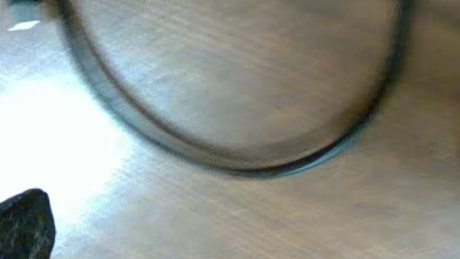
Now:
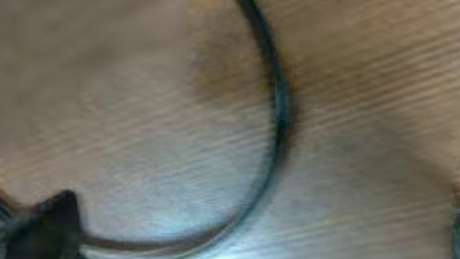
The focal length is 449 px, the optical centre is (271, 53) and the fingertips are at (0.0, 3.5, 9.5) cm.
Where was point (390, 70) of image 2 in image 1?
[458, 168]
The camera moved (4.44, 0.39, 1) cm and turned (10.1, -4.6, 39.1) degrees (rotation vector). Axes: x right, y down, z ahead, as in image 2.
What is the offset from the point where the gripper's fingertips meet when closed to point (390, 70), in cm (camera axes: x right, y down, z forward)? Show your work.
In image 1: (458, 168)
Lens distortion: small
Corrected for the turn = (458, 168) rotated by (-10.1, 4.6, -39.1) degrees = (568, 85)
Shift in x = 568 - 390 = 178 px
Pixels from centre = 568 - 271 = 297 px
Depth = (focal length * move right - pixels from centre * move ahead) / shift = (449 * 4.44 - 297 * 1) / 178 = (1993.56 - 297) / 178 = 1696.56 / 178 = 9.5 cm
Right of the camera = (x - centre x) * depth / focal length = (390 - 271) * 9.5 / 449 = 2.5 cm
Down from the camera = (y - centre y) * depth / focal length = (70 - 53) * 9.5 / 449 = 0.4 cm
From the fingertips = (right, down, depth) - fingertips = (2.5, 0.4, 9.5) - (0.0, 3.5, 9.5) = (2.5, -3.1, 0.0) cm
If I closed now, would that point be between the fingertips? no
